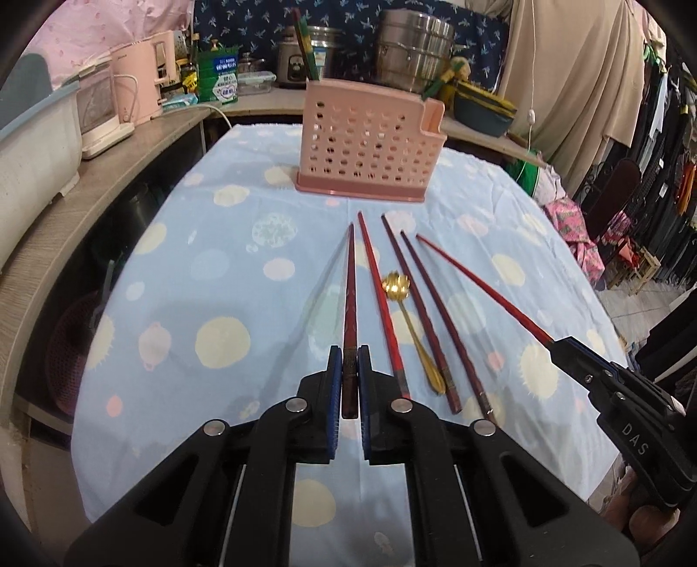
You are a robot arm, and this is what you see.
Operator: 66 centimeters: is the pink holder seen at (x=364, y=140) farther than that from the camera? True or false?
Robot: False.
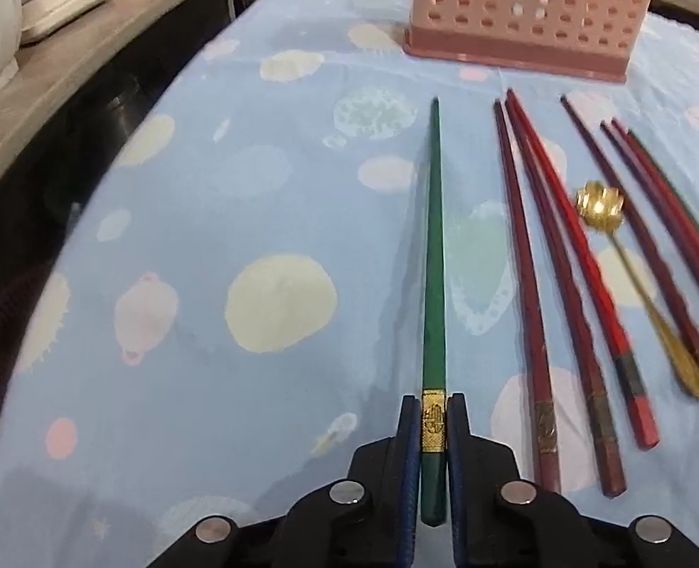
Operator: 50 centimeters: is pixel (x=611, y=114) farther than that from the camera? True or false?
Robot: False.
